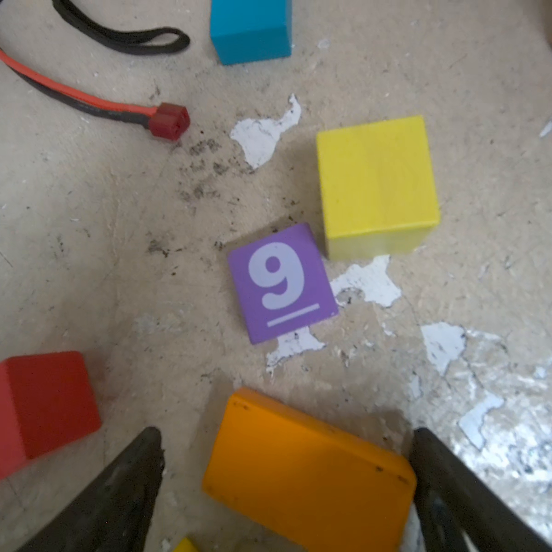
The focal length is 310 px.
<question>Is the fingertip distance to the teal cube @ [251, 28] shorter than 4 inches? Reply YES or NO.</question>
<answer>NO</answer>
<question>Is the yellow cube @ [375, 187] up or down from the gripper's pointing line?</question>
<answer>Up</answer>
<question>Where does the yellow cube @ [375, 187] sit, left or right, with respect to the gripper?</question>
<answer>Right</answer>
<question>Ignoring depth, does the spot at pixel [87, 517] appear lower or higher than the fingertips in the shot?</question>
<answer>Lower</answer>
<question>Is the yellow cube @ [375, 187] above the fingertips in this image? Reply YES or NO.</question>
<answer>YES</answer>
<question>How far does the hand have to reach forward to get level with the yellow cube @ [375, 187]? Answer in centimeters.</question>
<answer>2.2 centimeters</answer>
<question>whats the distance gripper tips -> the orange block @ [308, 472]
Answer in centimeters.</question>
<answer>1.0 centimeters</answer>
